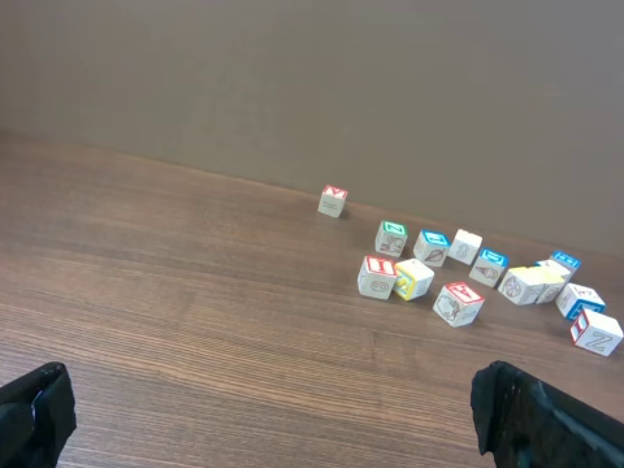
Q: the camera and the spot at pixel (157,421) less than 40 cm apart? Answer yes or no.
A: Yes
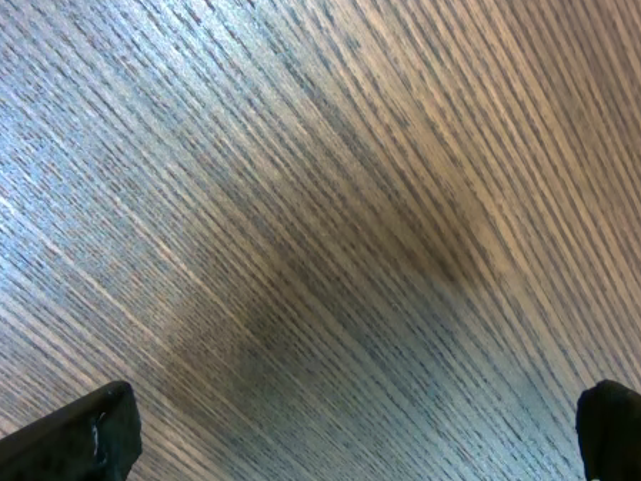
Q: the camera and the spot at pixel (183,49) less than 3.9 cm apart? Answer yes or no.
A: No
